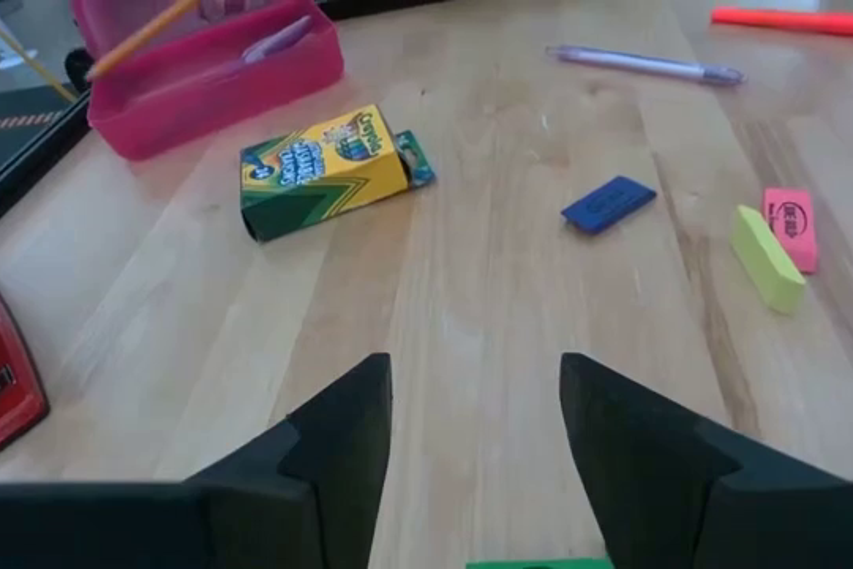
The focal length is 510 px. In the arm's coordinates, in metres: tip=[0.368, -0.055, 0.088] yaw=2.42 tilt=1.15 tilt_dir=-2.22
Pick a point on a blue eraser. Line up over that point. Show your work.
Blue eraser: at (608, 206)
Where the gripper would land: (507, 530)
Offset right in the picture ≈ 0.068 m
Offset up in the picture ≈ 0.149 m
Picture right, in the arm's axes = (cos(yaw), sin(yaw)) = (cos(2.42), sin(2.42)) = (-0.751, 0.661)
Picture up, in the arm's axes = (-sin(yaw), cos(yaw)) = (-0.661, -0.751)
Move = offset right · picture right + offset up · picture up = 0.068 · (-0.751, 0.661) + 0.149 · (-0.661, -0.751) = (-0.150, -0.067) m
New position = tip + move = (0.368, -0.055) + (-0.150, -0.067) = (0.218, -0.122) m
Length of the move = √((-0.150)² + (-0.067)²) = 0.164 m
Lined up to begin with (within 0.02 m)? 0.164 ≥ 0.02, so no
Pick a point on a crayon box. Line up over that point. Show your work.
Crayon box: at (324, 166)
Where the gripper would land: (507, 530)
Offset right in the picture ≈ -0.085 m
Offset up in the picture ≈ 0.201 m
Picture right, in the arm's axes = (cos(yaw), sin(yaw)) = (cos(2.42), sin(2.42)) = (-0.751, 0.661)
Picture up, in the arm's axes = (-sin(yaw), cos(yaw)) = (-0.661, -0.751)
Move = offset right · picture right + offset up · picture up = -0.085 · (-0.751, 0.661) + 0.201 · (-0.661, -0.751) = (-0.069, -0.207) m
New position = tip + move = (0.368, -0.055) + (-0.069, -0.207) = (0.299, -0.262) m
Length of the move = √((-0.069)² + (-0.207)²) = 0.218 m
Lined up to begin with (within 0.02 m)? 0.218 ≥ 0.02, so no
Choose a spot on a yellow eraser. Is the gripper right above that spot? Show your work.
Yellow eraser: at (770, 258)
Where the gripper would land: (507, 530)
Offset right in the picture ≈ 0.116 m
Offset up in the picture ≈ 0.090 m
Picture right, in the arm's axes = (cos(yaw), sin(yaw)) = (cos(2.42), sin(2.42)) = (-0.751, 0.661)
Picture up, in the arm's axes = (-sin(yaw), cos(yaw)) = (-0.661, -0.751)
Move = offset right · picture right + offset up · picture up = 0.116 · (-0.751, 0.661) + 0.090 · (-0.661, -0.751) = (-0.147, 0.009) m
New position = tip + move = (0.368, -0.055) + (-0.147, 0.009) = (0.221, -0.046) m
Length of the move = √((-0.147)² + 0.009²) = 0.147 m
Lined up (within 0.02 m)? 0.147 ≥ 0.02, so no
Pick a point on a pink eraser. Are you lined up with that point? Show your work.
Pink eraser: at (790, 226)
Where the gripper would land: (507, 530)
Offset right in the picture ≈ 0.138 m
Offset up in the picture ≈ 0.115 m
Picture right, in the arm's axes = (cos(yaw), sin(yaw)) = (cos(2.42), sin(2.42)) = (-0.751, 0.661)
Picture up, in the arm's axes = (-sin(yaw), cos(yaw)) = (-0.661, -0.751)
Move = offset right · picture right + offset up · picture up = 0.138 · (-0.751, 0.661) + 0.115 · (-0.661, -0.751) = (-0.180, 0.005) m
New position = tip + move = (0.368, -0.055) + (-0.180, 0.005) = (0.188, -0.050) m
Length of the move = √((-0.180)² + 0.005²) = 0.180 m
Lined up (within 0.02 m)? 0.180 ≥ 0.02, so no
